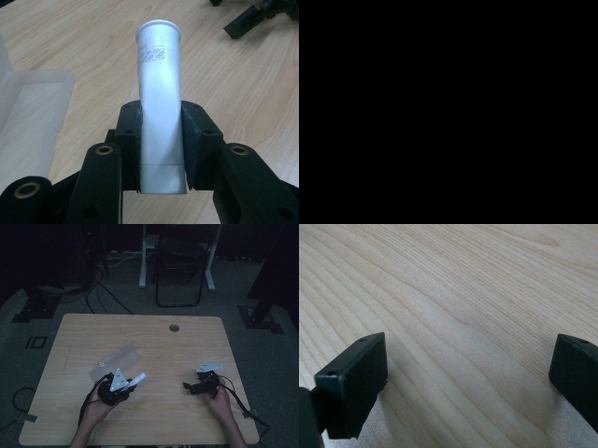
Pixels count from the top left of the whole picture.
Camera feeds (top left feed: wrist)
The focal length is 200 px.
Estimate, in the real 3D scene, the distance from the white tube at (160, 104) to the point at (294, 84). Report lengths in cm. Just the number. 19.6
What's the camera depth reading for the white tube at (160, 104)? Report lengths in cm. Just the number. 9.5
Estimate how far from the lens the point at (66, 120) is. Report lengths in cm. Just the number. 21.1
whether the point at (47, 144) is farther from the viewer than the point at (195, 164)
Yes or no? Yes.
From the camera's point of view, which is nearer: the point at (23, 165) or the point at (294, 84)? point at (23, 165)
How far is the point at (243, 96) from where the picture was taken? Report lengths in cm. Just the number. 21.5
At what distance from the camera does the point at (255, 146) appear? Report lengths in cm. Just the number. 18.4
